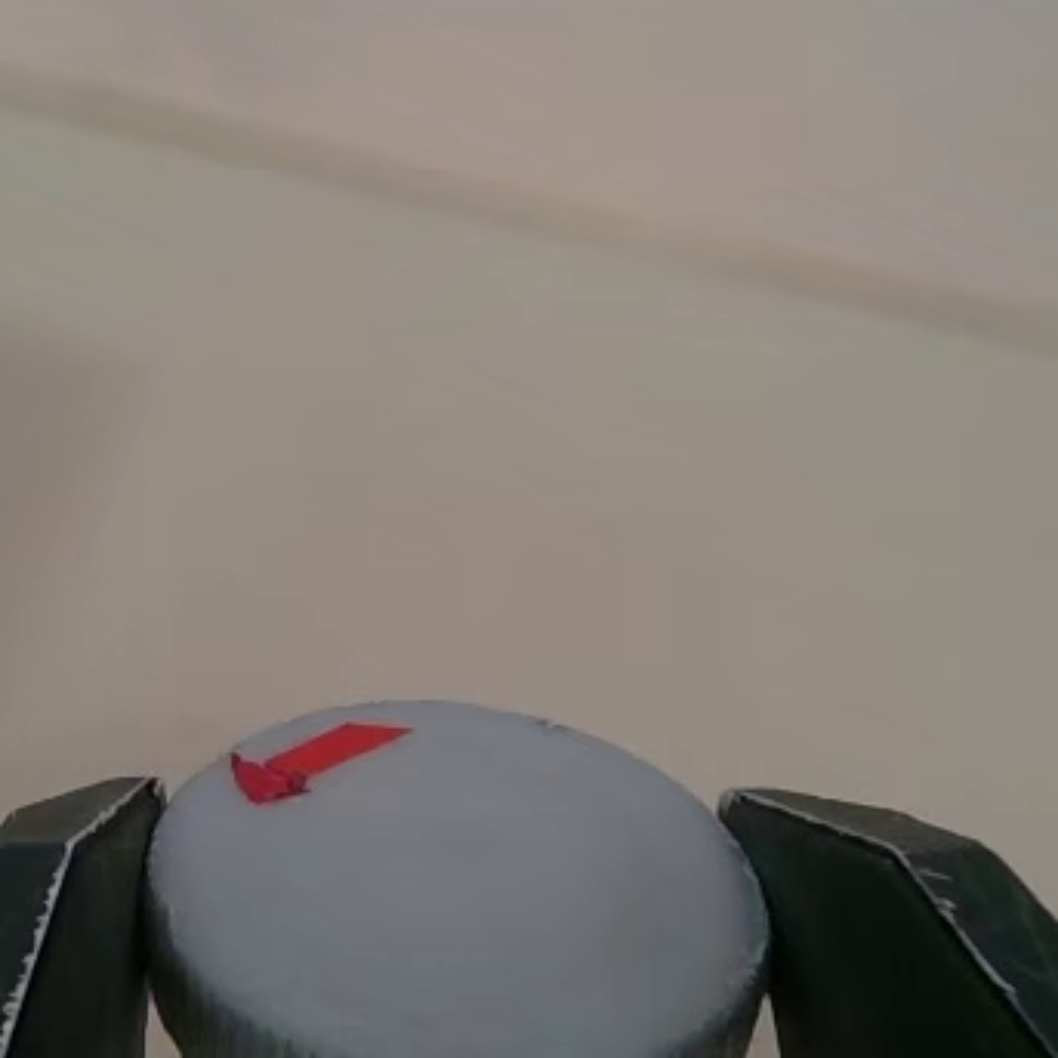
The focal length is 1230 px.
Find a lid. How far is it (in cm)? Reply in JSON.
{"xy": [458, 929], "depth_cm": 8.5}
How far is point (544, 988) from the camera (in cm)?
8.1
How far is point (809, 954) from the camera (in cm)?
8.8
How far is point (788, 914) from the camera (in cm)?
9.2
